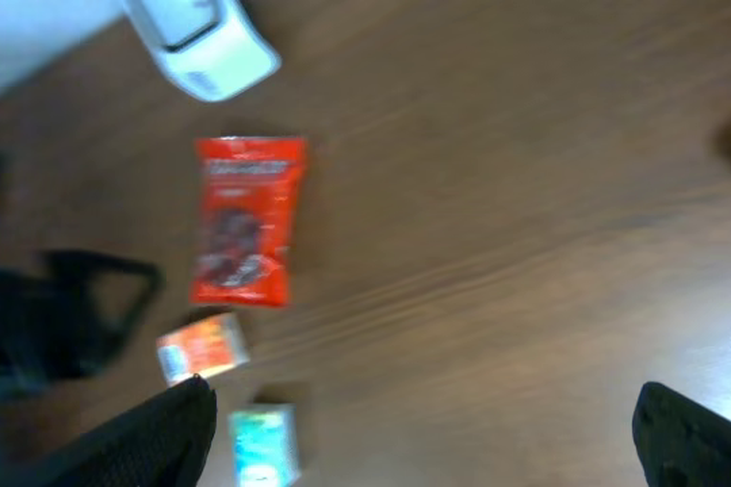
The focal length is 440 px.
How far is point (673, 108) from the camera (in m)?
0.36
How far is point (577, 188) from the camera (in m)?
0.38
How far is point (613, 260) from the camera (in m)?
0.37
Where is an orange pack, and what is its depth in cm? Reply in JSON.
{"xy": [253, 167], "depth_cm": 42.3}
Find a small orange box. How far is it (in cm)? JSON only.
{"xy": [202, 351], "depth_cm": 43.2}
